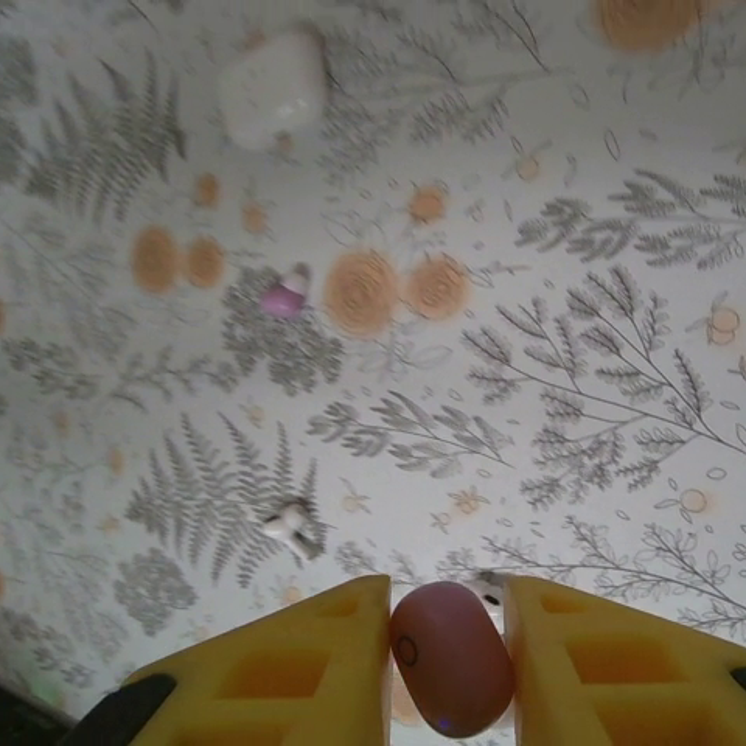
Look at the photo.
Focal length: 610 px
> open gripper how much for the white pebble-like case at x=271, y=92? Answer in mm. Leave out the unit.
57
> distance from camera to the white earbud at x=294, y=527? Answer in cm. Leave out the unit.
31
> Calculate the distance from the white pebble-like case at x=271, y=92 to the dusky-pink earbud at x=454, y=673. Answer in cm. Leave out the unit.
28
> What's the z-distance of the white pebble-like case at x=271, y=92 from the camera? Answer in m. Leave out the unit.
0.28
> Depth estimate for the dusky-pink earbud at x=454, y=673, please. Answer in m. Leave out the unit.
0.08
